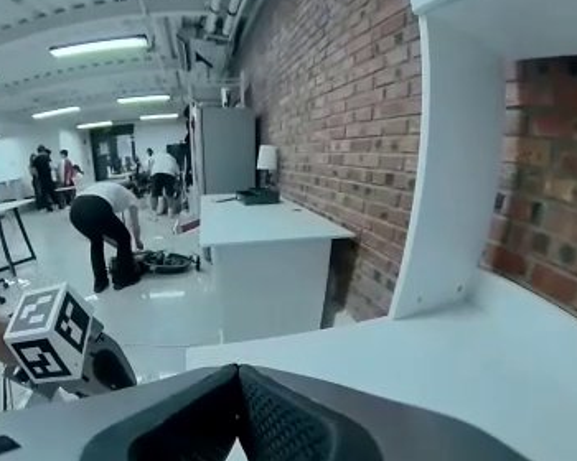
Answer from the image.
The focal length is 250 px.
From the viewpoint of this photo, the surface at column 167, row 186 is 3.75 m away.
Measured from the camera, the surface at column 289, row 366 is 0.33 m away.
Of the pair the surface at column 198, row 341 and the surface at column 197, row 121, the one farther out is the surface at column 197, row 121.
Looking through the camera, the surface at column 241, row 71 is about 2.66 m away.
